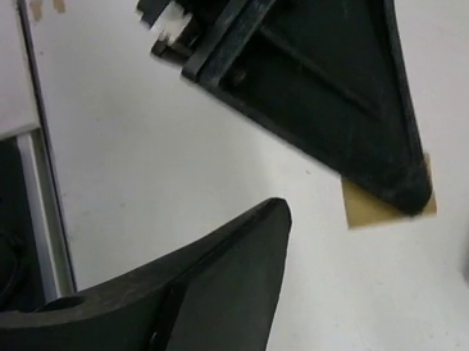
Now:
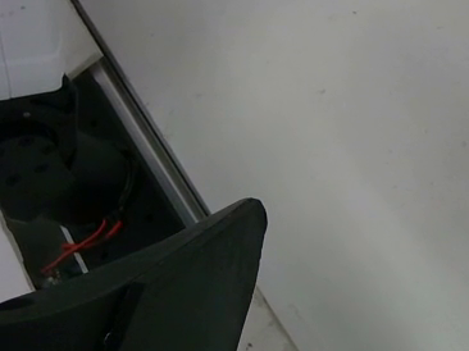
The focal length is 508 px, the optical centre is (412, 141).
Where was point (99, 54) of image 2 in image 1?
[35, 124]
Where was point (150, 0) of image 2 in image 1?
[110, 82]
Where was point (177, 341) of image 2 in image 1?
on the gripper
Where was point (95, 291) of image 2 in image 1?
on the gripper
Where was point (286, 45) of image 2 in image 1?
[230, 183]
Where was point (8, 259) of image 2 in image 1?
out of view
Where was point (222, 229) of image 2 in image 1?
on the gripper
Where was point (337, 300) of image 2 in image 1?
out of view
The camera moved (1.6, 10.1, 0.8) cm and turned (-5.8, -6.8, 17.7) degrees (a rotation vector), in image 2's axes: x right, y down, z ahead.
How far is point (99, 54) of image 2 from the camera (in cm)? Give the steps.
In image 1: (35, 124)
Lens distortion: too large to triangulate
Estimated depth ≈ 42.0 cm
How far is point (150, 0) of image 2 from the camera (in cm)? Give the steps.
In image 1: (110, 82)
Lens distortion: small
With the camera's turn undone = (110, 82) rotated by (5.8, 6.8, -17.7) degrees = (173, 117)
Parallax in y = 117 − 0 = 117 px
Pixels from centre = 117 − 141 = -24 px
Depth = (focal length × move down − pixels from centre × move ahead) ÷ parallax = (508 × 10.1 − (-24) × 0.8) ÷ 117 = (5130.8 − (-19.2)) ÷ 117 = 5150 ÷ 117 = 44.0 cm
